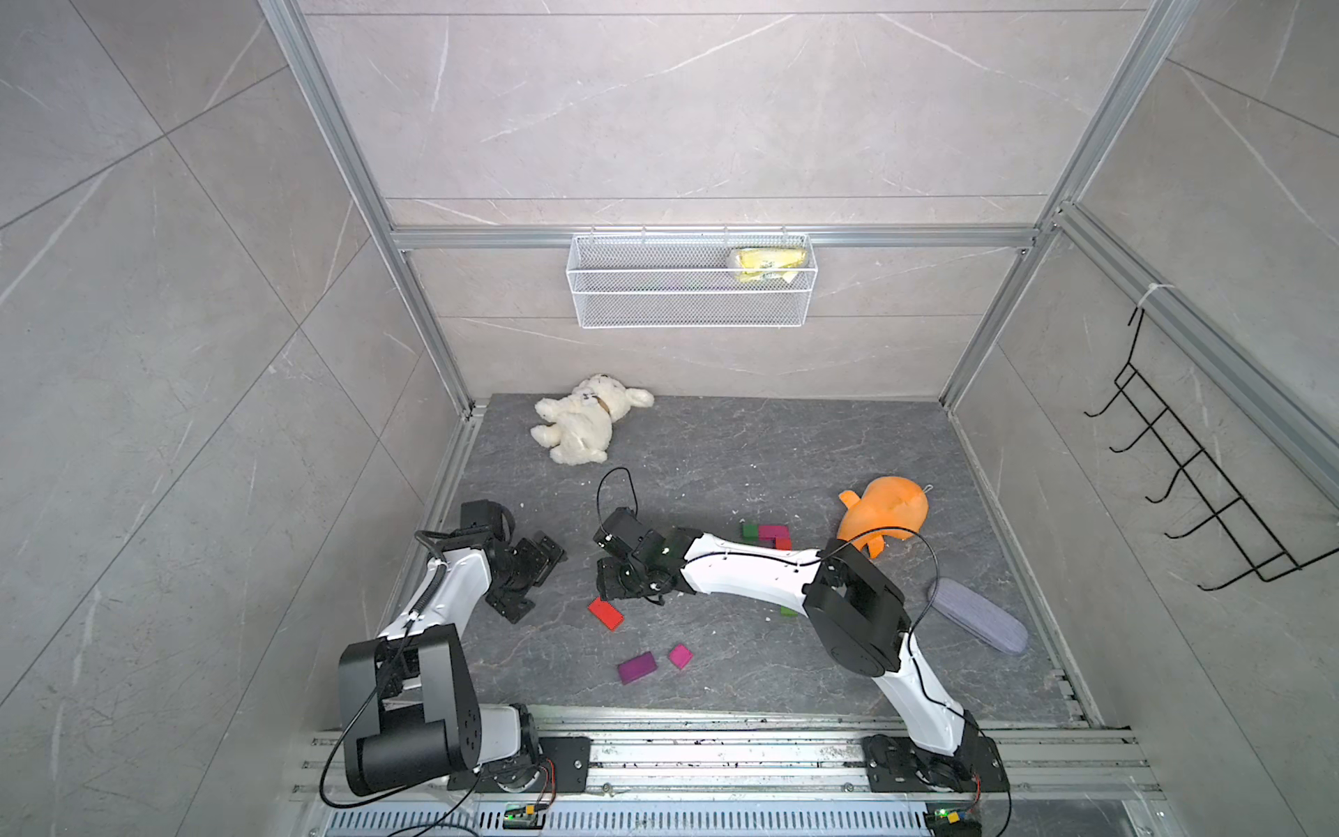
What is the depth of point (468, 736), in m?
0.446
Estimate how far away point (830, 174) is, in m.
0.868
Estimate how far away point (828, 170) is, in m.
0.861
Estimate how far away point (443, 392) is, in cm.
120.6
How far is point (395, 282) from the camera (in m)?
0.988
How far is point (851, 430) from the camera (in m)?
1.180
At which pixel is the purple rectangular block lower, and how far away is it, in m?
(636, 667), 0.843 m
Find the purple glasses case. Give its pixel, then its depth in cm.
(963, 605), 87.6 cm
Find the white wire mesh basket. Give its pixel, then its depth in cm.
(665, 287), 90.2 cm
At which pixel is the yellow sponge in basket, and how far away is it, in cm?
(759, 264), 86.4 cm
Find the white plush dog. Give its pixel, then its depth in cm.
(577, 428), 104.6 cm
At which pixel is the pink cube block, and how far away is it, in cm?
(681, 655), 84.7 cm
